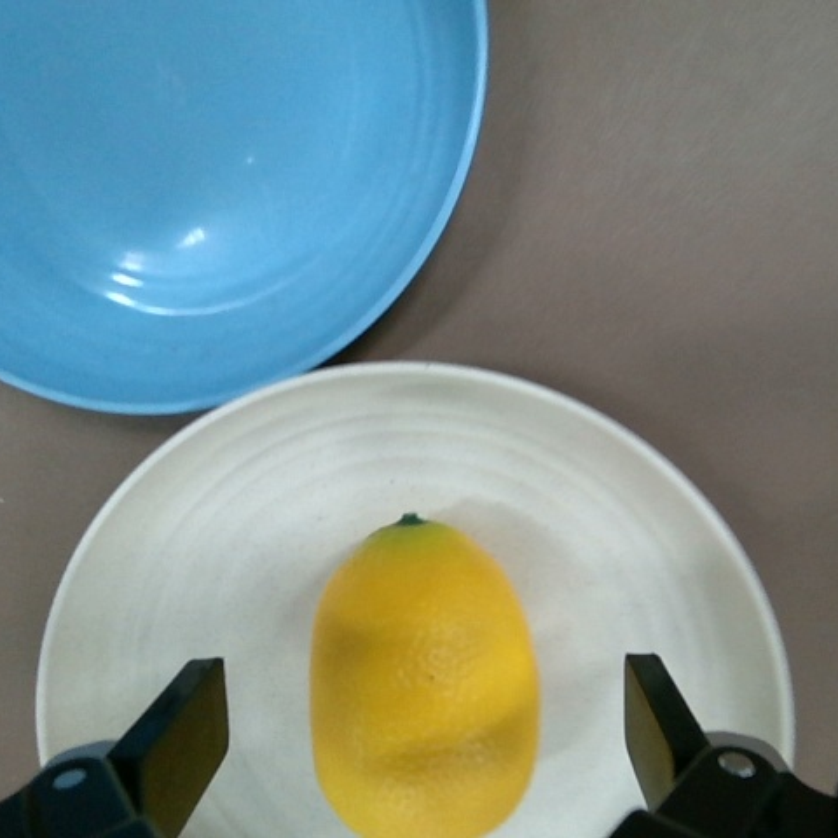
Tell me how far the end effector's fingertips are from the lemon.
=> I estimate 0.3 cm.
